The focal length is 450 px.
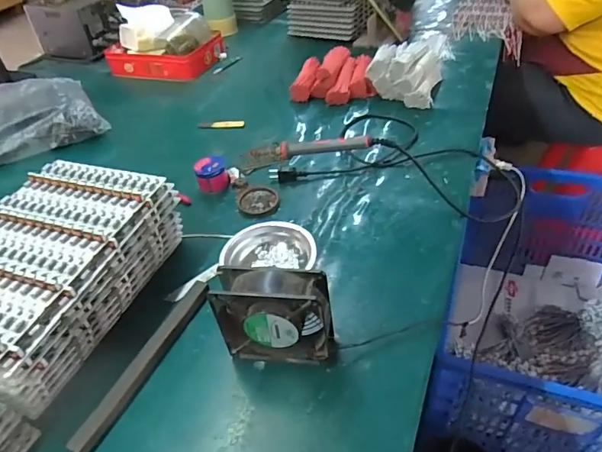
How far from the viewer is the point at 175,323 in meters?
0.572

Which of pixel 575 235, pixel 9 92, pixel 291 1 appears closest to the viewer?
pixel 9 92

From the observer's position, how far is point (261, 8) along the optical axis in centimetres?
131.6

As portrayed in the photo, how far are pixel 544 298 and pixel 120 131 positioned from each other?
1.278 metres

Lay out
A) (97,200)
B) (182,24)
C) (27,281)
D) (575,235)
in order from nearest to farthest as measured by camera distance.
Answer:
(27,281) < (97,200) < (182,24) < (575,235)

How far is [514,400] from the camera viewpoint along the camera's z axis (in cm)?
84.7

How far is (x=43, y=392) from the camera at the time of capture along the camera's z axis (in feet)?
1.635

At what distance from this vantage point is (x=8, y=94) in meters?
0.890

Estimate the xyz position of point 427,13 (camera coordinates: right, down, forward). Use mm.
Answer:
(387, -649, 1375)

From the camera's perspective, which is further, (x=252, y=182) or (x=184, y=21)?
(x=184, y=21)

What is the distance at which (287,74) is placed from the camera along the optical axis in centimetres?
105.4

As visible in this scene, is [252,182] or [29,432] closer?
[29,432]

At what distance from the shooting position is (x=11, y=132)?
890mm

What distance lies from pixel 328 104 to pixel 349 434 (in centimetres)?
66.6

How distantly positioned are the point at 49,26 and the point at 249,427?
3.828ft

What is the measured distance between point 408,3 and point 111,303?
1.376 metres

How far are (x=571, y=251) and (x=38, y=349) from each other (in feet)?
4.580

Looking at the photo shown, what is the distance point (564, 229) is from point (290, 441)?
3.916ft

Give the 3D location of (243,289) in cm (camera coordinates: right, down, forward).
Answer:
(-5.9, 6.6, 46.4)

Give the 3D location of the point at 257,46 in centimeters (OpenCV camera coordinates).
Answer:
(-11.5, -47.4, 119.4)

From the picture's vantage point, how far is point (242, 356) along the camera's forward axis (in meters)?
0.532

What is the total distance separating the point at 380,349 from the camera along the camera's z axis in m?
0.514

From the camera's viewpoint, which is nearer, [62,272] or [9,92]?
[62,272]
